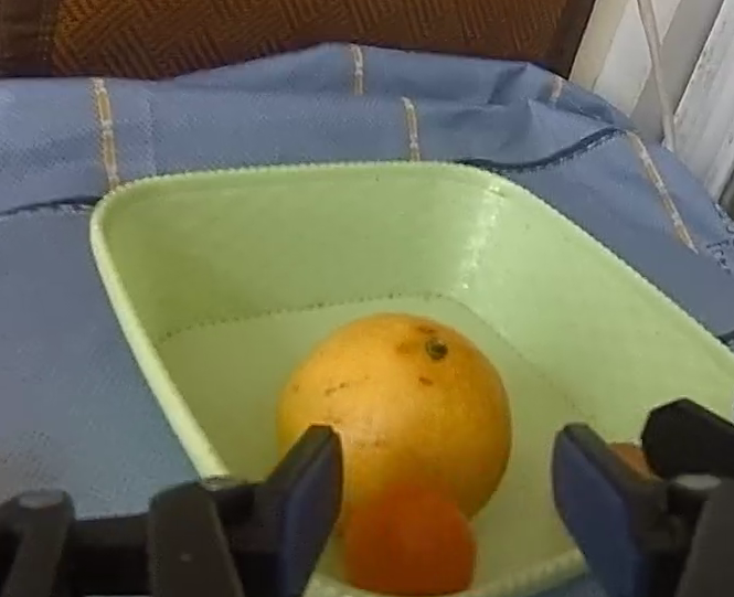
What's the camera-distance offset of point (x=63, y=73) beyond point (x=229, y=391)? Answer in a sentence.
Answer: The gap is 10.5 centimeters.
Camera-to-point (x=658, y=206) range? Tell me briefly.
Answer: Looks like 45.5 centimeters.
distance from camera to point (x=367, y=283)? Answer in a sentence.
Answer: That's 31.5 centimeters.
Tell me how far into the scene point (x=240, y=54) sits, measured from the camera. Answer in a sentence.
Answer: I'd estimate 41.1 centimeters.
